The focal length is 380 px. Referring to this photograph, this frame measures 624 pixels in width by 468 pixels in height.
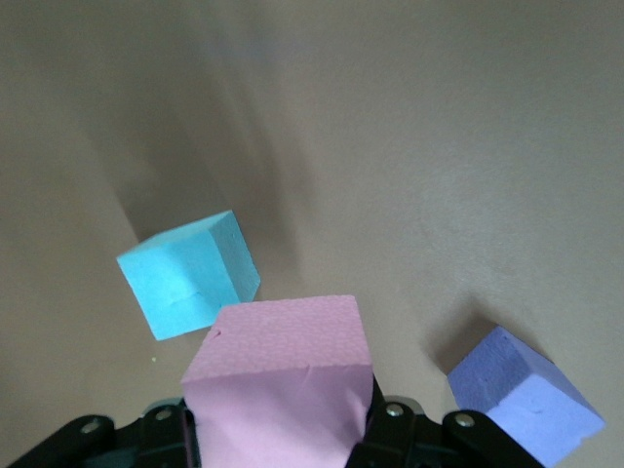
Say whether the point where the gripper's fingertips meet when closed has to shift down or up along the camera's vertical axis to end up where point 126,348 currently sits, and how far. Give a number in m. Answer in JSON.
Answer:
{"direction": "down", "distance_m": 0.033}

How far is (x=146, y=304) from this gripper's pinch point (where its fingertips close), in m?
0.116

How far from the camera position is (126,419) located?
0.331 metres

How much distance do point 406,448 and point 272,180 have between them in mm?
201

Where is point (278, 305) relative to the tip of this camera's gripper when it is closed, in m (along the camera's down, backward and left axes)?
(-0.029, -0.002, 0.005)

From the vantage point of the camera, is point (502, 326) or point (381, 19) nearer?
point (381, 19)

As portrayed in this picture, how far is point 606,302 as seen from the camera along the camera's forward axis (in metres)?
0.271

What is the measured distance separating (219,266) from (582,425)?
0.244 meters

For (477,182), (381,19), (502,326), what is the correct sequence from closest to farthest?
(381,19) < (477,182) < (502,326)

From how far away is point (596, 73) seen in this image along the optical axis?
232 millimetres

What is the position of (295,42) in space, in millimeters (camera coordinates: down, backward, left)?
(-123, -239, 12)

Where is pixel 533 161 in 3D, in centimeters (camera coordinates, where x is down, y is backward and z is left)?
(-4.9, -24.9, -14.6)

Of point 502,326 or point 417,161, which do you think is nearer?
point 417,161

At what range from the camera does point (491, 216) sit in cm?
26.1

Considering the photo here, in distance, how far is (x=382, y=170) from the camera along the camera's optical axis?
10.12 inches

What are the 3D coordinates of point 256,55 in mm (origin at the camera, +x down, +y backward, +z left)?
(-117, -243, 37)

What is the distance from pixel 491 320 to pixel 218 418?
23.0 centimetres

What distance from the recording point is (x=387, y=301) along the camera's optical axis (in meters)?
0.282

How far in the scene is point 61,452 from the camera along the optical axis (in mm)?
94

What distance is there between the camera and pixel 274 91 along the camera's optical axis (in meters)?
0.248

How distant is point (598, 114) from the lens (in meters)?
0.238

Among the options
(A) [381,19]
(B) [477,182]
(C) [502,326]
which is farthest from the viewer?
(C) [502,326]

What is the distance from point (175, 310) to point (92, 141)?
139 mm

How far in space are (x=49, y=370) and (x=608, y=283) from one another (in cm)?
44.8

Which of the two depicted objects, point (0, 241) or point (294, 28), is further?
point (0, 241)

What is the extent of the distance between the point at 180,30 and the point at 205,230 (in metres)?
0.135

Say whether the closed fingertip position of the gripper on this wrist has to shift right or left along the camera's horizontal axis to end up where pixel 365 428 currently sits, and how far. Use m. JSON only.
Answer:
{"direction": "right", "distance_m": 0.027}
